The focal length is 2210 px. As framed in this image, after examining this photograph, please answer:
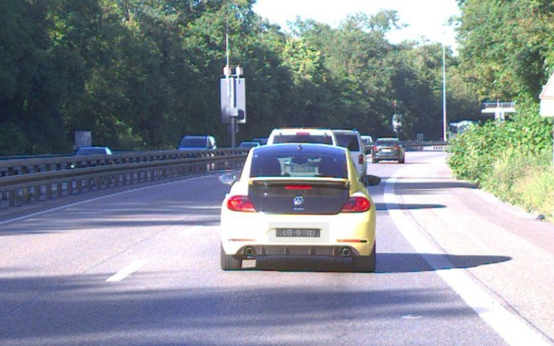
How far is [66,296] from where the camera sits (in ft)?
68.5

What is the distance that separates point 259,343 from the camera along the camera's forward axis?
16.4 metres

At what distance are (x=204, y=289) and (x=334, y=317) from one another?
331 cm

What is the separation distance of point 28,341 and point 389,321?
3.41 metres

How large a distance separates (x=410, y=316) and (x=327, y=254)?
4.97m

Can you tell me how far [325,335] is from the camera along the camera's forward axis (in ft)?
55.8

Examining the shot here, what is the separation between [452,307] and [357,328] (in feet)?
7.79

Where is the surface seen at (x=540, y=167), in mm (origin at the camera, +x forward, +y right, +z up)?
(54676, 6532, 138)

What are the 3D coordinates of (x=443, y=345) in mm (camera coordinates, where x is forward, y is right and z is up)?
(16472, 1246, -1272)

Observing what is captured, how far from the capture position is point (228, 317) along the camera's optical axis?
18.7 m

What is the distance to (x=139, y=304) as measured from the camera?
20003 millimetres

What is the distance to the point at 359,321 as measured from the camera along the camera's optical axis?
732 inches

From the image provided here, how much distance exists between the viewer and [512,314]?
19.3 meters

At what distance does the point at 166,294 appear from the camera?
21201mm

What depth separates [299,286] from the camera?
884 inches

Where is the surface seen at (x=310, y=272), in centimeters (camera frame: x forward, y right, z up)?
(2494, 38, -111)
